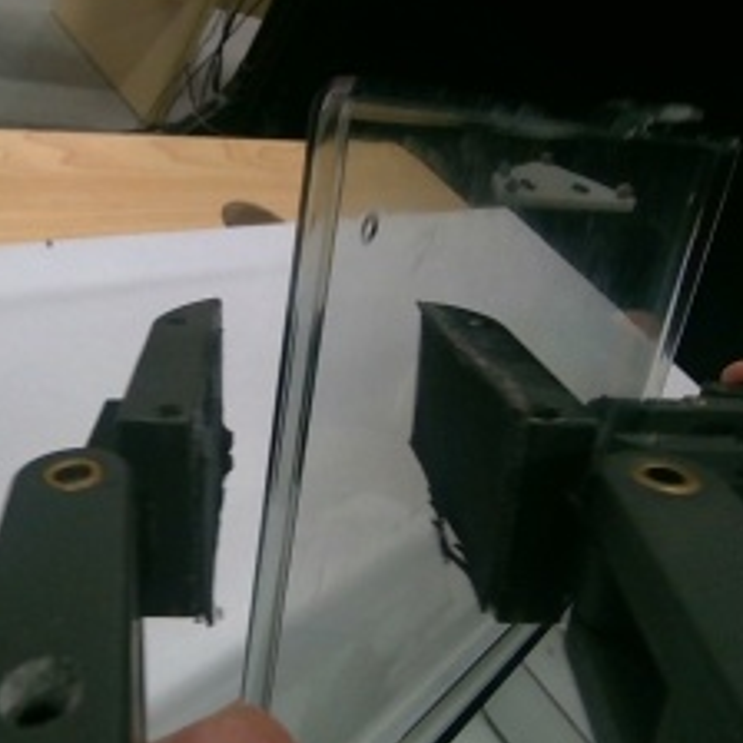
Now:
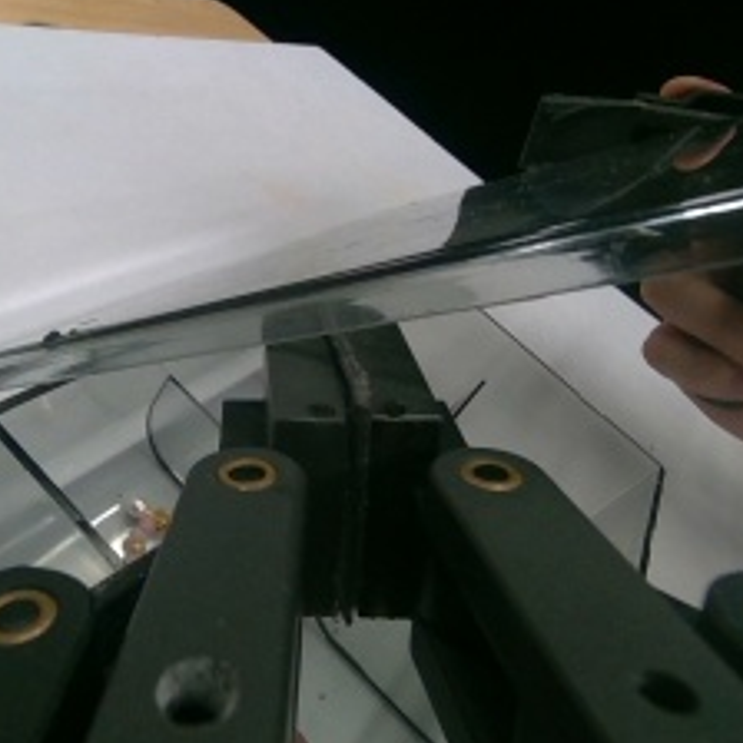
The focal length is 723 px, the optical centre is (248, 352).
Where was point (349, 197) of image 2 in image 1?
hidden
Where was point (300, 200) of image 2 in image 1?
hidden
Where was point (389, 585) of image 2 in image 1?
on the gripper
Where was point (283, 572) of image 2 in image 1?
on the gripper
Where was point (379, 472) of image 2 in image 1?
on the gripper
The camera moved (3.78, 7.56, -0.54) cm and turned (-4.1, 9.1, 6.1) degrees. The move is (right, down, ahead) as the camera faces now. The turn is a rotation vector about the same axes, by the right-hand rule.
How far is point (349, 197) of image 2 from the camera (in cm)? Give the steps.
Match in image 1: hidden, so can't triangulate
Depth by eye ~ 39.0 cm
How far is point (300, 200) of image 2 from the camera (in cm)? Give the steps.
Match in image 1: hidden, so can't triangulate
Depth by eye ~ 35.5 cm
